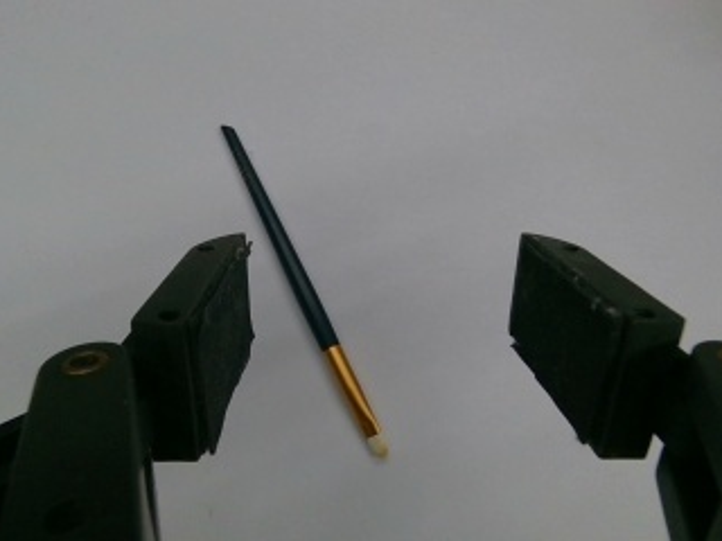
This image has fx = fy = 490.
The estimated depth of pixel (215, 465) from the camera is seventeen centimetres.
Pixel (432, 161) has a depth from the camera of twenty-three centimetres.
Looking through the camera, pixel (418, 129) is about twenty-three centimetres away.
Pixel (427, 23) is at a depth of twenty-six centimetres.
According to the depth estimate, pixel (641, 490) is nineteen centimetres from the camera.
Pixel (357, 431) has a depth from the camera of eighteen centimetres.
